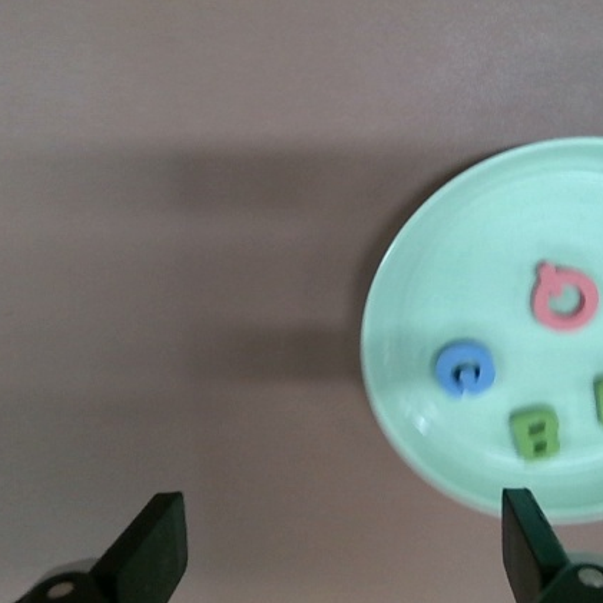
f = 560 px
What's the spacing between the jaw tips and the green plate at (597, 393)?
0.179 m.

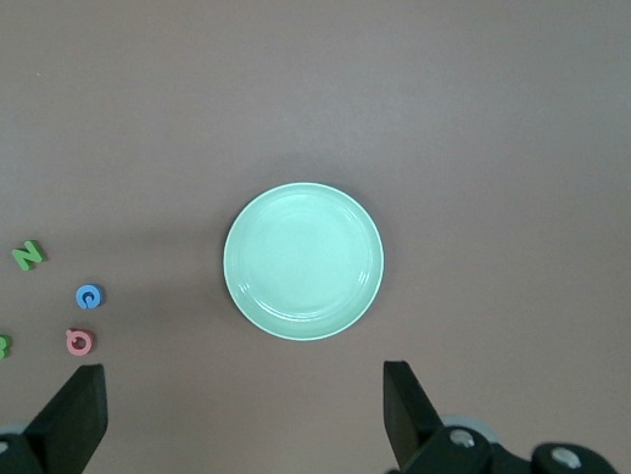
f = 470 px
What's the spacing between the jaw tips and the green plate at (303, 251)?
0.440 m.

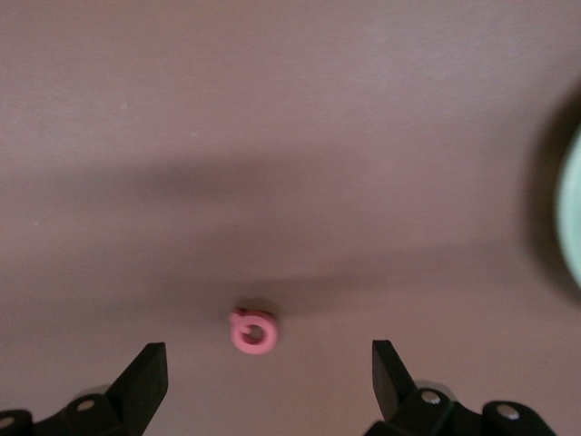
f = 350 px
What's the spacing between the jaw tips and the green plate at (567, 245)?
0.187 m.

